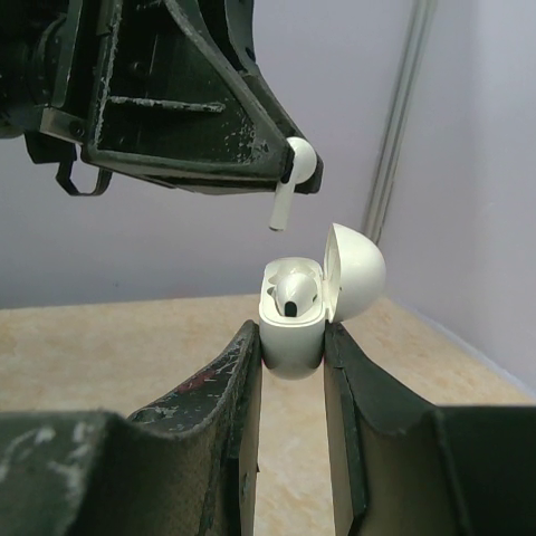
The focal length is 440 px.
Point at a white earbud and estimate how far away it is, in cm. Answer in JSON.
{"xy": [292, 184], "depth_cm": 14.7}
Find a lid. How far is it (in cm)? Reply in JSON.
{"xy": [357, 275], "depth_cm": 13.0}
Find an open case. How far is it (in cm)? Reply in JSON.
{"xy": [292, 327], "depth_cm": 12.5}
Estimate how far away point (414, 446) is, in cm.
4.3
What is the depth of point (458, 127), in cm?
77.9
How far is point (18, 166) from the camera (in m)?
0.625
